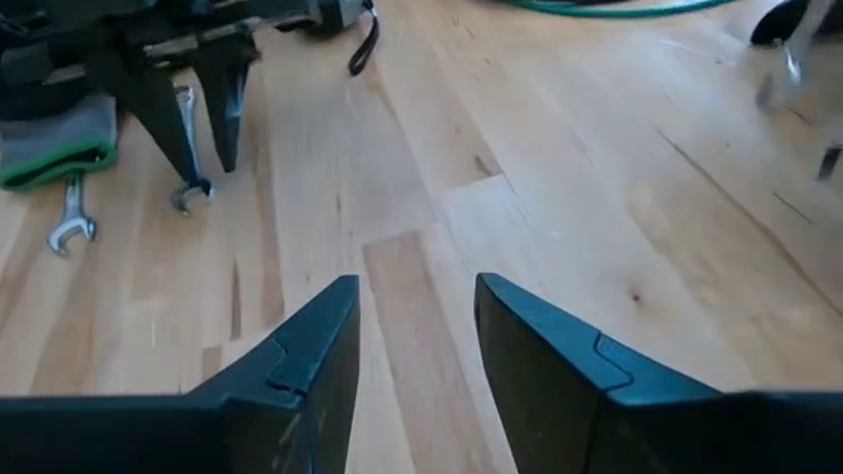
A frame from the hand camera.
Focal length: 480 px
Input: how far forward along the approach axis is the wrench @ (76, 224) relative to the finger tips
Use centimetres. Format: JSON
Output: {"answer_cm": 19.1}
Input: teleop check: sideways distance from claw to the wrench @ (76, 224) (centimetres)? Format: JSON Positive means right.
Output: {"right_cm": -20.4}
